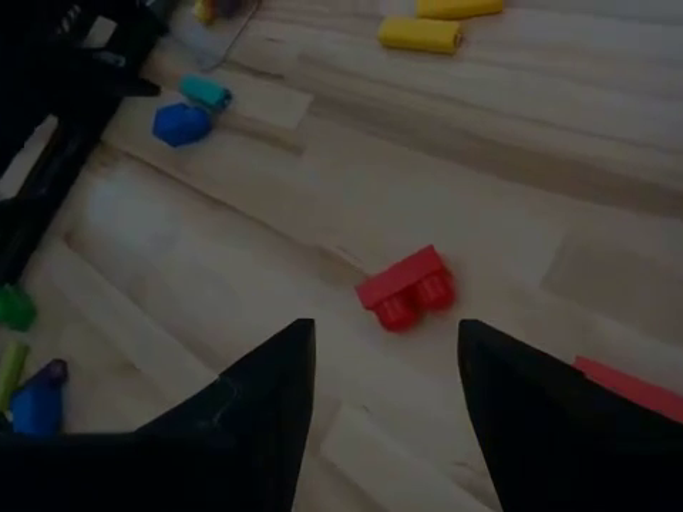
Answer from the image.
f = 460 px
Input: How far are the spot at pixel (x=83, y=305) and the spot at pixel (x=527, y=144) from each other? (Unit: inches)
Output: about 19.3 inches
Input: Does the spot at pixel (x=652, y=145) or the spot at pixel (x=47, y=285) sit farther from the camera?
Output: the spot at pixel (x=47, y=285)
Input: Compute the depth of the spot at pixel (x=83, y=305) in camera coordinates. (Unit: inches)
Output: about 20.8 inches
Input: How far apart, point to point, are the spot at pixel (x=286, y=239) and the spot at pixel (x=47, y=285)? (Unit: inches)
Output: about 13.8 inches
